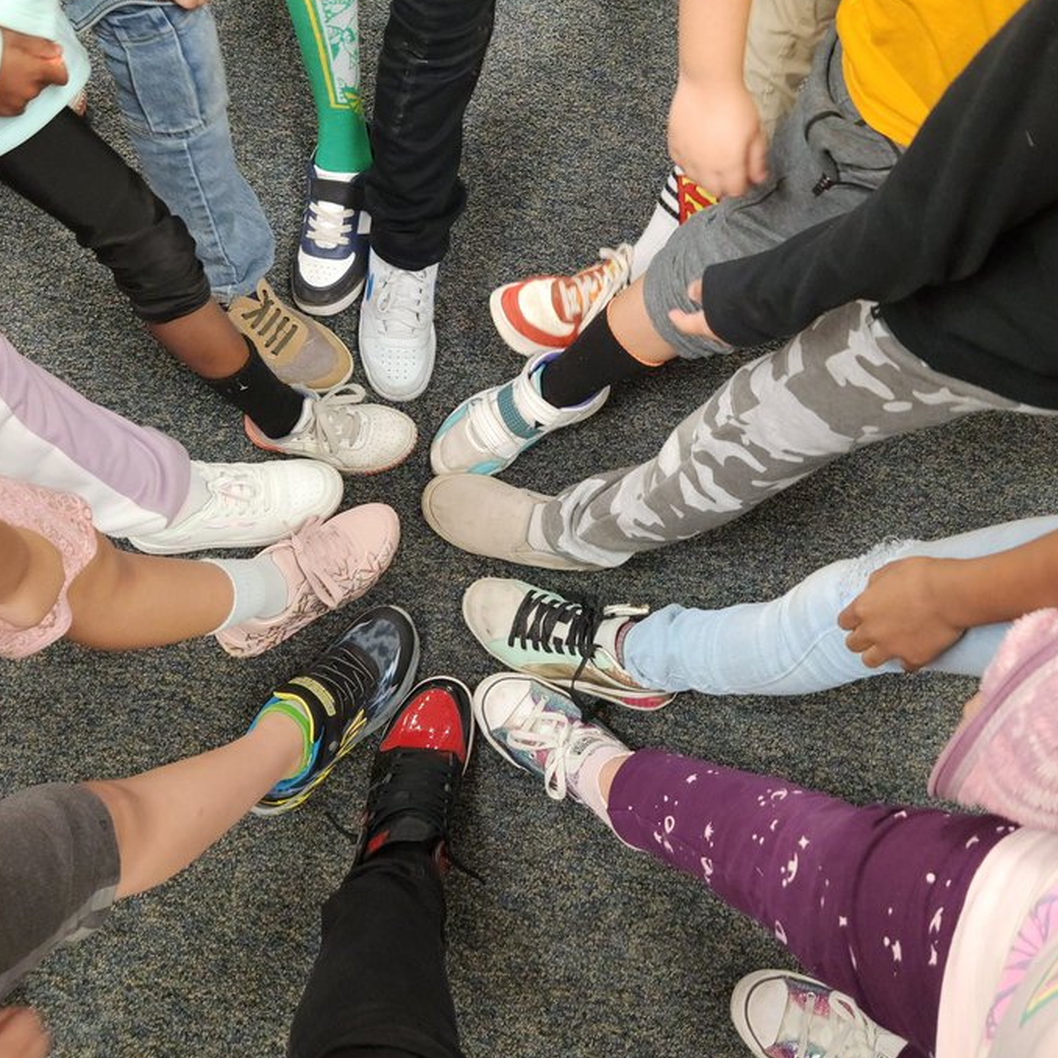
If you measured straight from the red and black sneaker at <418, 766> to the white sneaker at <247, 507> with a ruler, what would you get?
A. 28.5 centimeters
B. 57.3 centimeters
A
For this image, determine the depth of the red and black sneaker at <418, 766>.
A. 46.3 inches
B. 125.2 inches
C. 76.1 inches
A
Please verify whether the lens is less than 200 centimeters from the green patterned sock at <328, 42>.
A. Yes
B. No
A
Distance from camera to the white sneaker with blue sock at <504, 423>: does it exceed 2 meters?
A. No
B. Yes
A
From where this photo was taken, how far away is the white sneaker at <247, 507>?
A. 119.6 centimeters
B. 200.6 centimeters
A
